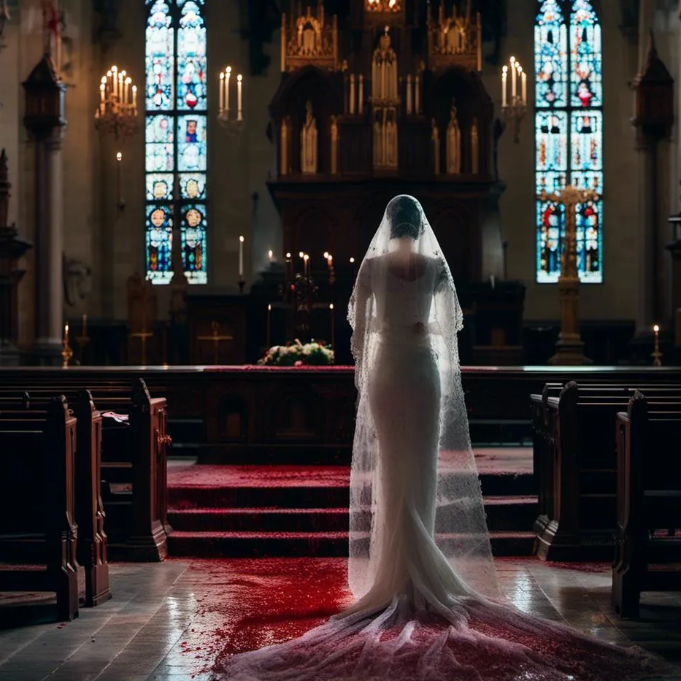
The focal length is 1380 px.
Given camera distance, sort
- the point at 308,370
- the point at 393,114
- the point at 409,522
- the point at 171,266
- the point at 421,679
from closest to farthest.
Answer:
1. the point at 421,679
2. the point at 409,522
3. the point at 308,370
4. the point at 393,114
5. the point at 171,266

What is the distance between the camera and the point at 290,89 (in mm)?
21477

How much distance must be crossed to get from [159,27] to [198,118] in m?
1.85

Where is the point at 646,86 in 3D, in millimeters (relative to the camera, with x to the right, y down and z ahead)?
(4946, -4108, 22239)

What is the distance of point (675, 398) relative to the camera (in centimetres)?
952

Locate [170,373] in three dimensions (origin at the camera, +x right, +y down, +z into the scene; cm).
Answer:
(-153, 29, 1236)

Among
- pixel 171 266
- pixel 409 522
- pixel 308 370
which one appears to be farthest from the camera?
pixel 171 266

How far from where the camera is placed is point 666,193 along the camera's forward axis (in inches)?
911

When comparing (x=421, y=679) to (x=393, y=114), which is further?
(x=393, y=114)

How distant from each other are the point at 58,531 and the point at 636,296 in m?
18.9

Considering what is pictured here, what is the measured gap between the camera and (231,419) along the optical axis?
1240cm

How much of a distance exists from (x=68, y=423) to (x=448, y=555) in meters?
2.14

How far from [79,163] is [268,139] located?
11.1ft

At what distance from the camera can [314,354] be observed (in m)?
13.5

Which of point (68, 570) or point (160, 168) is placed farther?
point (160, 168)

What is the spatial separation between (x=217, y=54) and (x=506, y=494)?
16.4 m

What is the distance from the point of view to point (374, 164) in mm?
21187

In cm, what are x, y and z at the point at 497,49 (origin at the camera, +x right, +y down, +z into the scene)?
(285, -527, 2496)

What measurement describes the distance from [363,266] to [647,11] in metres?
18.6

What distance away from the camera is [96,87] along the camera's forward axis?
25.0 m

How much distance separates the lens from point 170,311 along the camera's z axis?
2322 cm

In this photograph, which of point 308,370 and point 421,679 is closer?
point 421,679

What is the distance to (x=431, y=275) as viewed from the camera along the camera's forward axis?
712 centimetres
